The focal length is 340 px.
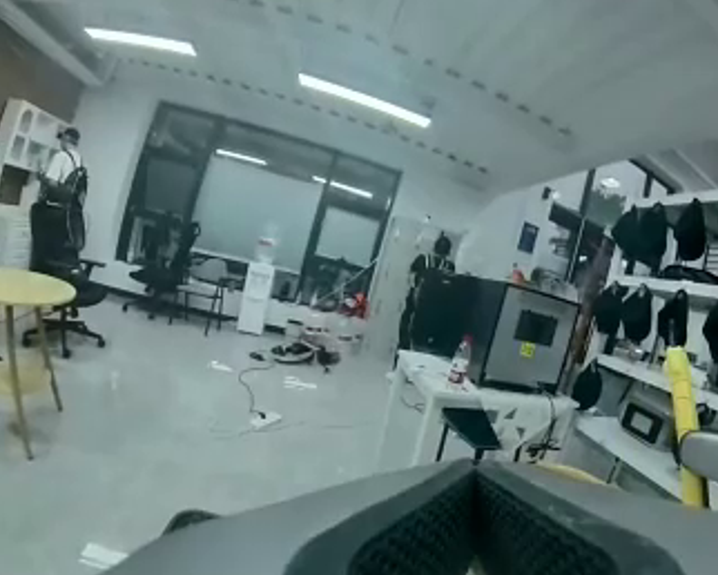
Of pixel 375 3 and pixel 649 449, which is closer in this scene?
pixel 649 449

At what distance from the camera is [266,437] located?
6.592 ft

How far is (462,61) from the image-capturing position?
230.9cm

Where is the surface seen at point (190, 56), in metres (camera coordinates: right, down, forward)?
(-2.065, -2.578, 3.502)

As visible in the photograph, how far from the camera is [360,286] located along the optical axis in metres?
4.688

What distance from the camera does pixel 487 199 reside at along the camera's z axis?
459.0 cm

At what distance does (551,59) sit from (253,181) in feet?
12.394

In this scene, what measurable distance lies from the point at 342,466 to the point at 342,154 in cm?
394.8

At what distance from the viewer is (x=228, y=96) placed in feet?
13.717

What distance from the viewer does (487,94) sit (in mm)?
2604

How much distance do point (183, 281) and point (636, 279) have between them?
14.057ft

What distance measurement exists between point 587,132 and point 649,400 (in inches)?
97.75

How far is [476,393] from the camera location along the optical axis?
4.172ft

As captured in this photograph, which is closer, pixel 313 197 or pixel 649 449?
pixel 649 449

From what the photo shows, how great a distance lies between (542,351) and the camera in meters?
1.316

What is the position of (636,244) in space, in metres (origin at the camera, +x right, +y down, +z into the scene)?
(1.274, -0.226, 1.212)

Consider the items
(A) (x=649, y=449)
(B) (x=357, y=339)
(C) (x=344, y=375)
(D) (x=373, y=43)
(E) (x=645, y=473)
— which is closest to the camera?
(E) (x=645, y=473)

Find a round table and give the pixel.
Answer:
(16, 288)
